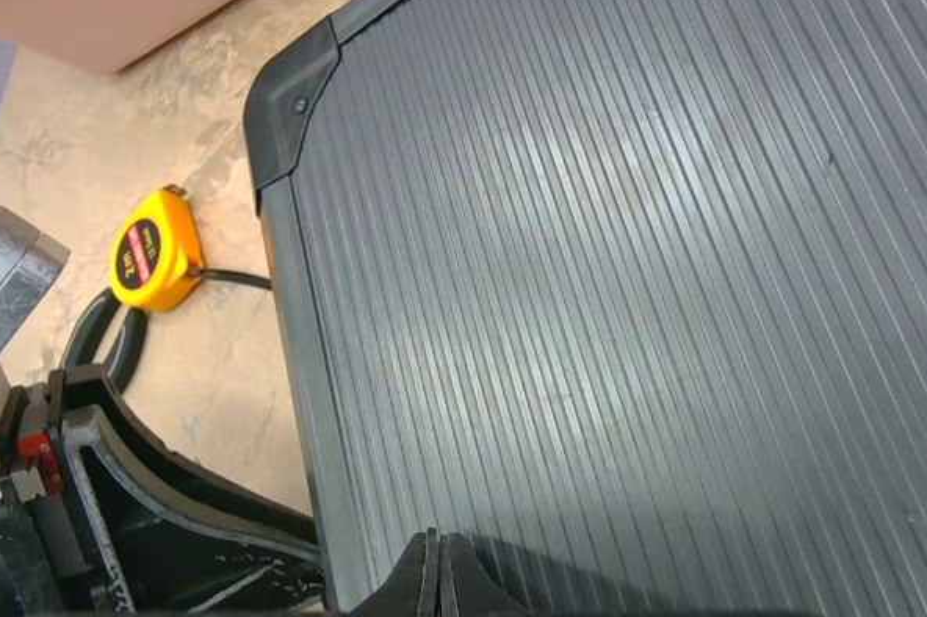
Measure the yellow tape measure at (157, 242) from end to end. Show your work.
True span ≈ 6.5 cm
Edges: (157, 190), (157, 310)
Apparent span = 310 − 190 = 120 px
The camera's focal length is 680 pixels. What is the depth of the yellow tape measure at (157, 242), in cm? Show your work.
Distance = focal length × true span / apparent span = 680 × 6.5 / 120 = 36.8 cm
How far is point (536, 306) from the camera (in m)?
0.151
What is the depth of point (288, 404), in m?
0.322
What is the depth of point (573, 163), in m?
0.151
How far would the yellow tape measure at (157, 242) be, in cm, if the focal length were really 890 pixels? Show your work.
Distance = focal length × true span / apparent span = 890 × 6.5 / 120 = 48.2 cm
